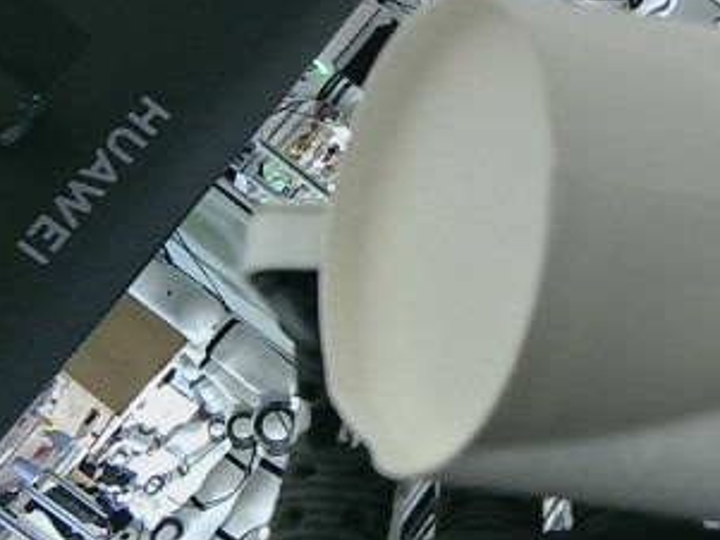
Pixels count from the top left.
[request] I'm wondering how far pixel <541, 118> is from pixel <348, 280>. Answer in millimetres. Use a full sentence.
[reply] In the real scene, pixel <348, 280> and pixel <541, 118> are separated by 38 mm, point to point.
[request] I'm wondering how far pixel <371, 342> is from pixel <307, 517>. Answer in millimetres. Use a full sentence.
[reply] In the real scene, pixel <307, 517> and pixel <371, 342> are separated by 43 mm, point to point.
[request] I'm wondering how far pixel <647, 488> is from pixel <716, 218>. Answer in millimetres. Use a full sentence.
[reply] In the real scene, pixel <716, 218> and pixel <647, 488> are separated by 31 mm, point to point.
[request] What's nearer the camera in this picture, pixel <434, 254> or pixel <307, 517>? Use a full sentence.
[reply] Between pixel <434, 254> and pixel <307, 517>, the one more in the foreground is pixel <434, 254>.
